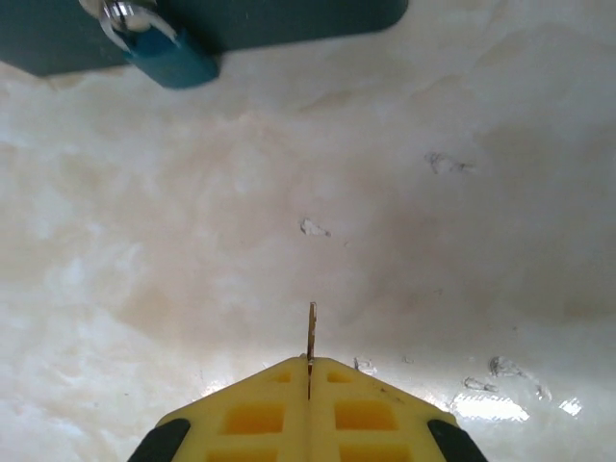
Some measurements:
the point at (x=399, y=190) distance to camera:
5.3 in
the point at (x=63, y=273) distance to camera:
6.6 in
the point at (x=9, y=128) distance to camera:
6.8 in
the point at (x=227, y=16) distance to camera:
4.8 in
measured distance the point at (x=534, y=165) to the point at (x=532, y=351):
2.4 in
